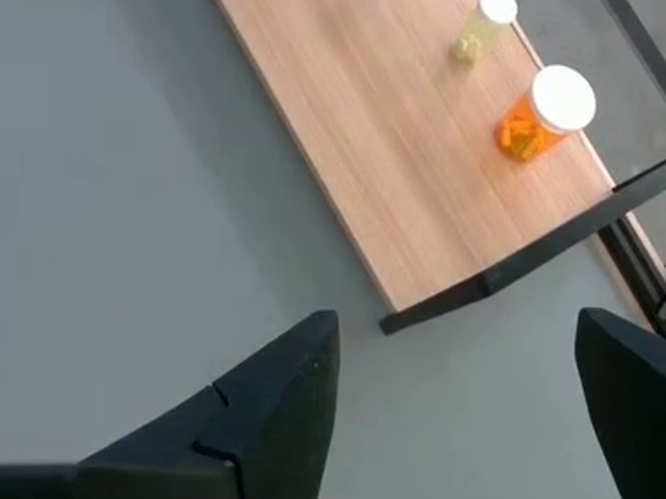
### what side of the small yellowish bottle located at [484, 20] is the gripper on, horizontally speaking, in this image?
left

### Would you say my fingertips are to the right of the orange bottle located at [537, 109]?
nope

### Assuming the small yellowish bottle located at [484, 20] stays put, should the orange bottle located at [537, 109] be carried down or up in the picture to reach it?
up

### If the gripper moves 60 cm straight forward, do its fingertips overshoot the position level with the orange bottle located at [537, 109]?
yep

